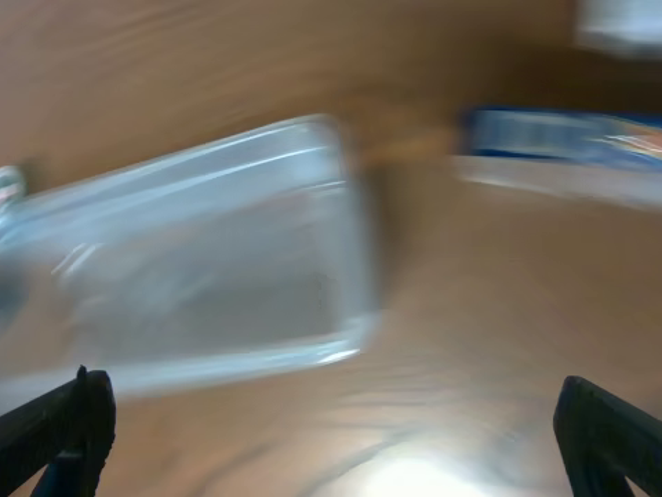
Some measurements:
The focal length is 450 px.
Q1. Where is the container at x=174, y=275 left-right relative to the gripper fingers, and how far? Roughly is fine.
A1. 14 cm to the left

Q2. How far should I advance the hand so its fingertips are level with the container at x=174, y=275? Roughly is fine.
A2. 26 cm

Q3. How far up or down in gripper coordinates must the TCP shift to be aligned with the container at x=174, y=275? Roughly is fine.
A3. 11 cm down

